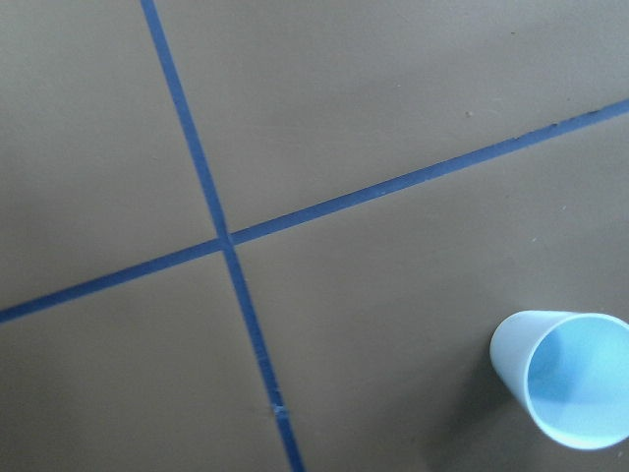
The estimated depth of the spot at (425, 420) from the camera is 34.5 cm.
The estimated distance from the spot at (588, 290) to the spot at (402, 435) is 17.8 cm.
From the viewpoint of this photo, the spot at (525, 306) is 34.6 cm away.
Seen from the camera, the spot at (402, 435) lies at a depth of 34.4 cm.
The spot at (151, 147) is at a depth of 35.1 cm.
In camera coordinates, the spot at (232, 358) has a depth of 34.7 cm.
